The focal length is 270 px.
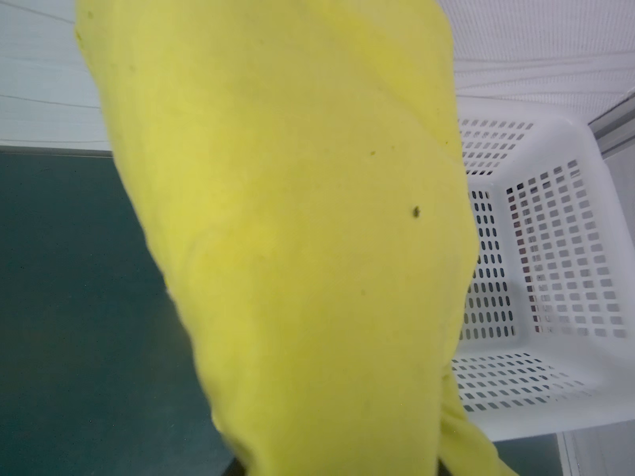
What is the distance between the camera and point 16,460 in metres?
0.25

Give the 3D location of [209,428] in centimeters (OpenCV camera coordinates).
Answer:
(-10.5, 17.3, 26.5)

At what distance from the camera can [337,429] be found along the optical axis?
0.06m

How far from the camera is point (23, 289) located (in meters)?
0.28

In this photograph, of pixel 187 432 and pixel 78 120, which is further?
pixel 78 120

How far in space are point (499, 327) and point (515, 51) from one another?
264 millimetres

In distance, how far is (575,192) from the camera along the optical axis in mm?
266

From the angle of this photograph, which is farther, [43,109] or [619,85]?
[43,109]

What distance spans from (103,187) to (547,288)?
1.681ft

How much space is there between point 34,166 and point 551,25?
0.51m

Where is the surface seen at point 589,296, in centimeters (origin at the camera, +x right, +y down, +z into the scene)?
(27.0, 5.4, 25.5)

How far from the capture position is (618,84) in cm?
23.0

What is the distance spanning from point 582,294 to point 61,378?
51.4 cm

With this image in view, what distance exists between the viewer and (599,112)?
10.19 inches

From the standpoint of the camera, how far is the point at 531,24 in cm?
18.9

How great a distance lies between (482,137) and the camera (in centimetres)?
28.5

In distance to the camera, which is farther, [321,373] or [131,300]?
[131,300]

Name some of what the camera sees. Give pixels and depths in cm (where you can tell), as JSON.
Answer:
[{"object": "basket", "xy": [560, 268], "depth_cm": 27.6}, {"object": "long pants", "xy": [293, 246]}]
